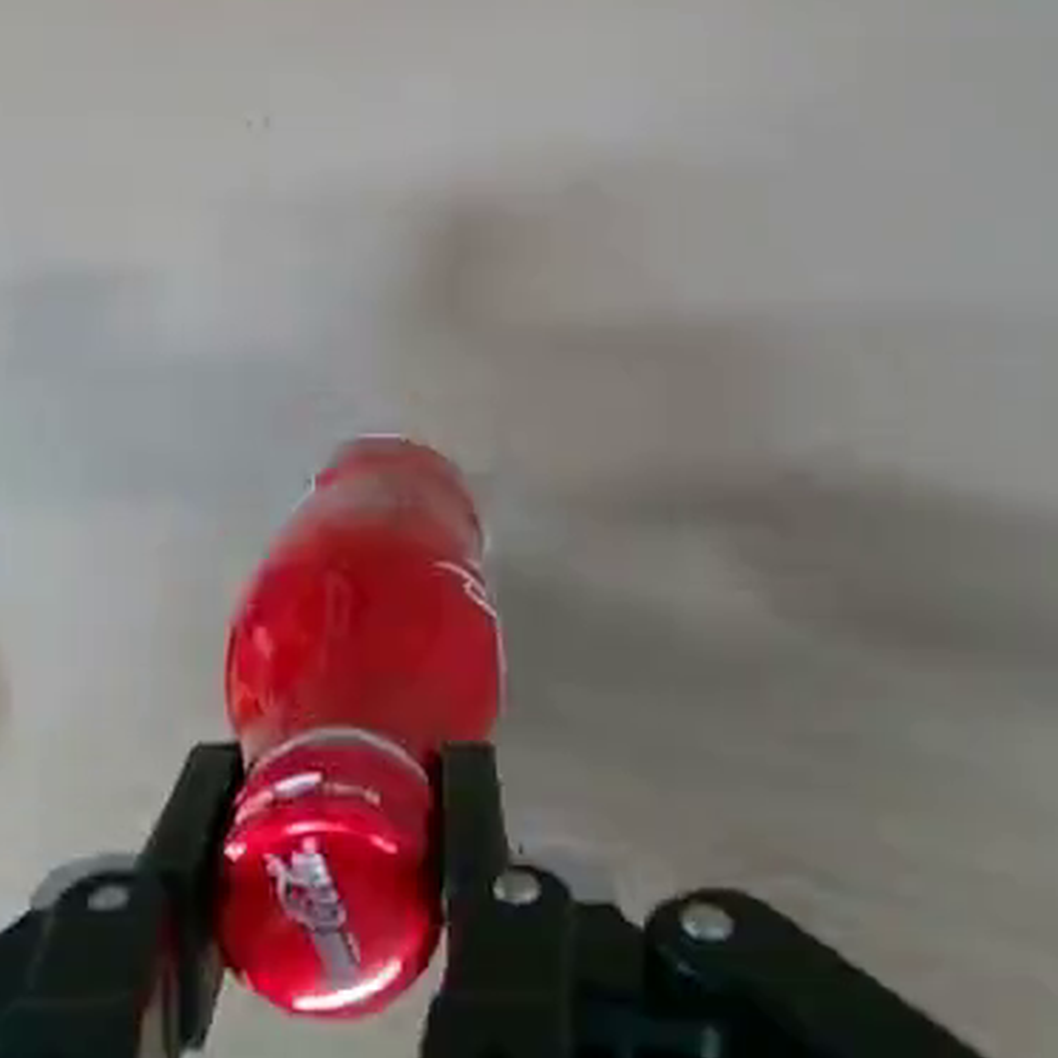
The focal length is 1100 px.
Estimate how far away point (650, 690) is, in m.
0.416
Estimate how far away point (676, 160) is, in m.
0.401
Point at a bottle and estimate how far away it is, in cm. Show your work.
Position in the image: (364, 633)
Endpoints: (231, 722), (489, 732)
Size in pixels = sqrt((489 - 231)^2 + (732 - 722)^2) = 258 px
Real size ≈ 4.0 cm
Depth = focal length * real size / size in pixels = 1100 * 4.0 / 258 = 17.1 cm
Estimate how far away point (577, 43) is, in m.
0.422
